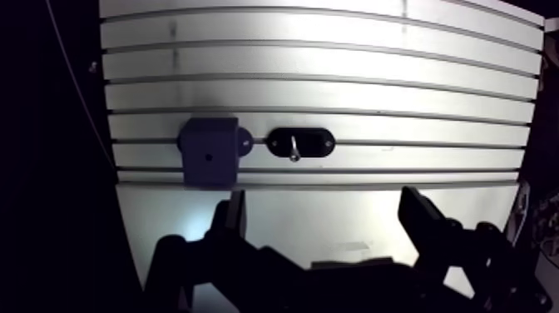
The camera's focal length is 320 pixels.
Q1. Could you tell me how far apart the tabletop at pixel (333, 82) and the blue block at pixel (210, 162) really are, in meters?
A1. 0.214 meters

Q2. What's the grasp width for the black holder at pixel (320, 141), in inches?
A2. 1.7 inches

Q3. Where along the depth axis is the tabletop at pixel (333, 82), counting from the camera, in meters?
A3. 0.460 meters

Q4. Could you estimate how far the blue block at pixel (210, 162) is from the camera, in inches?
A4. 17.0 inches

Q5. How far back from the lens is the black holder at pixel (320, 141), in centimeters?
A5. 47.8 centimeters

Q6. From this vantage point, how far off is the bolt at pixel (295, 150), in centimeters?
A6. 45.4 centimeters

